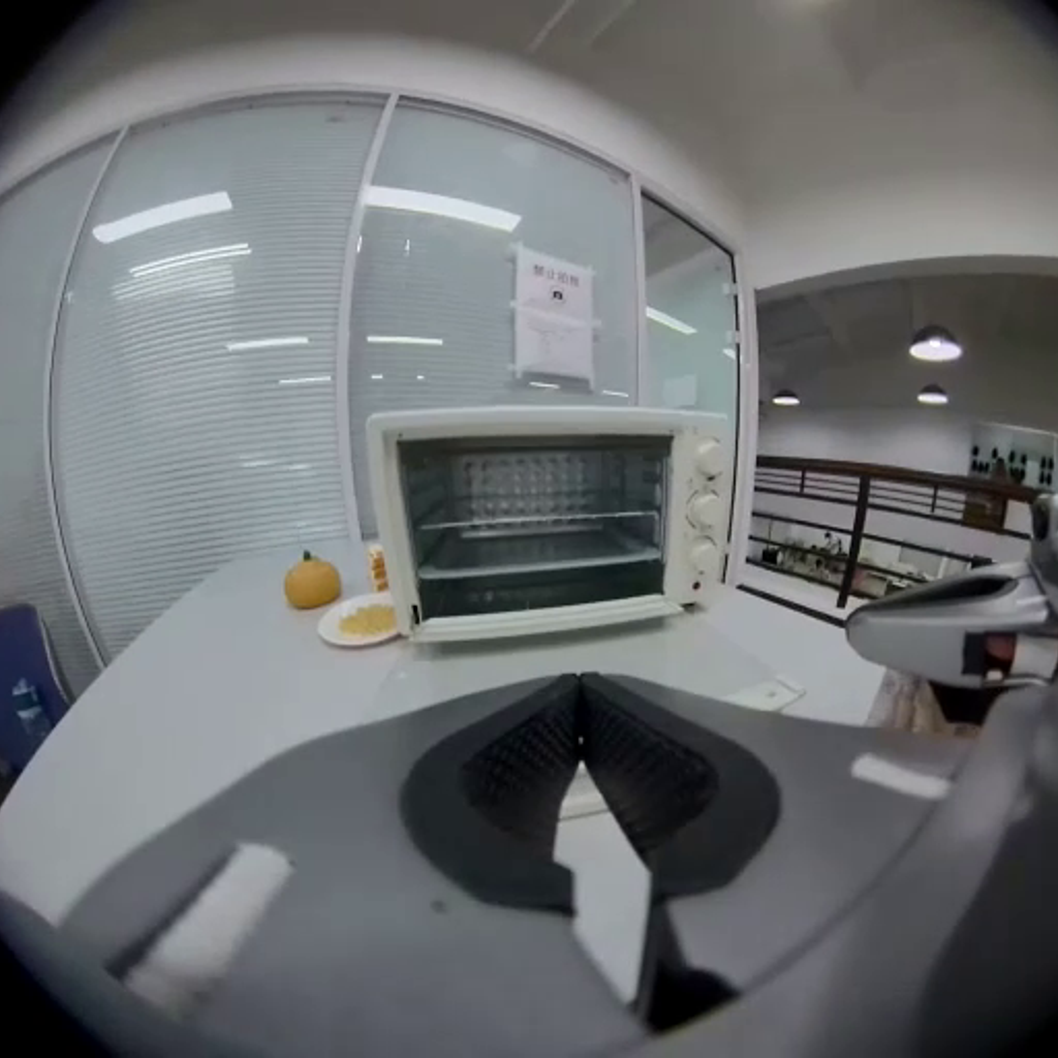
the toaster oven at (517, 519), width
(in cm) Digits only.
25.1
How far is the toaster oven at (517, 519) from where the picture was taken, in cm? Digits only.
57.1
